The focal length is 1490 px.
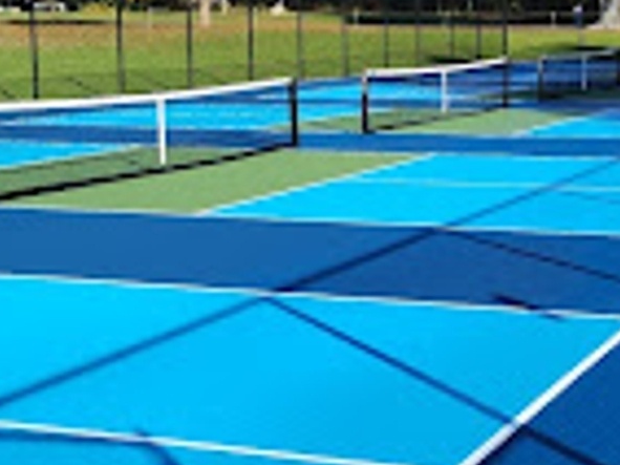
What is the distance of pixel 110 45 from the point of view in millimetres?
47023

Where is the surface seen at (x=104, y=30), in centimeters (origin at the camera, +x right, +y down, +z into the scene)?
(-664, -651, 4831)

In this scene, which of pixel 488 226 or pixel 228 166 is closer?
pixel 488 226

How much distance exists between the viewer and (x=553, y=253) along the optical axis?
40.3 feet

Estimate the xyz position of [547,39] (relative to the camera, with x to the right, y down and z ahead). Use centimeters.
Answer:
(897, -730, 5598)

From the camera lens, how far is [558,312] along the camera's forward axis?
9.96m

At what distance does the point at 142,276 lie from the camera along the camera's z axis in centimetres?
1139

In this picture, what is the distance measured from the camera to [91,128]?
2579 centimetres

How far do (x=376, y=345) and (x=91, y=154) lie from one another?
12723 millimetres

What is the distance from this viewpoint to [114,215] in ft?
48.2

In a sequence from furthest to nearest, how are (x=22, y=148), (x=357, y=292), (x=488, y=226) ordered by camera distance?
(x=22, y=148) > (x=488, y=226) > (x=357, y=292)

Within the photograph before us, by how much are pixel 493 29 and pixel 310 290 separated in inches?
1959

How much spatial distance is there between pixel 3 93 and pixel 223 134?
9.69 metres

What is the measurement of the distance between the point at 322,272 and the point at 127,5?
44.3 metres

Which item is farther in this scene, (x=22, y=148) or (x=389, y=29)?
(x=389, y=29)

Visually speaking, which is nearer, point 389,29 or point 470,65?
point 470,65

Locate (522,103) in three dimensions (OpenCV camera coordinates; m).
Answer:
(4.36, -2.64, 30.33)

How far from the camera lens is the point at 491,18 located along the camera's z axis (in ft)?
198

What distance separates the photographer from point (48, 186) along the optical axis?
1686cm

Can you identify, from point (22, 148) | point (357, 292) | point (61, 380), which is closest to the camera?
point (61, 380)

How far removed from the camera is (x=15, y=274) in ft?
38.1

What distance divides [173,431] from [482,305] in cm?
351

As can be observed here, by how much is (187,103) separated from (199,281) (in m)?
21.9
